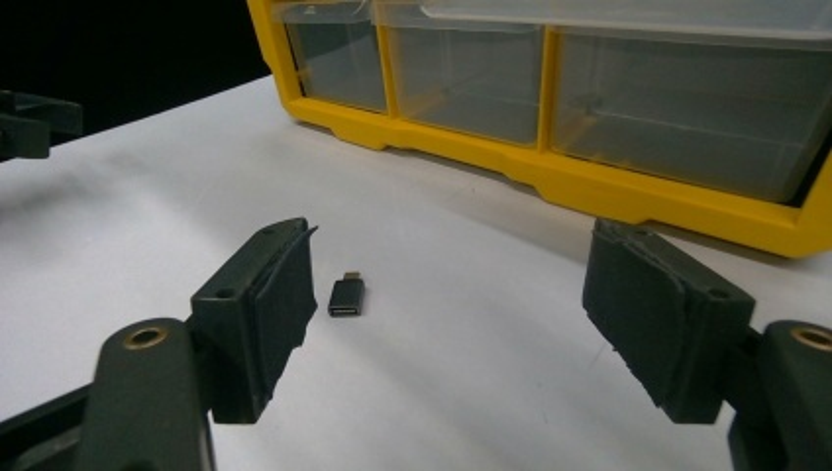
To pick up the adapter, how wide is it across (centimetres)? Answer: 1.5
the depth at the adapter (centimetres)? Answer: 19.8
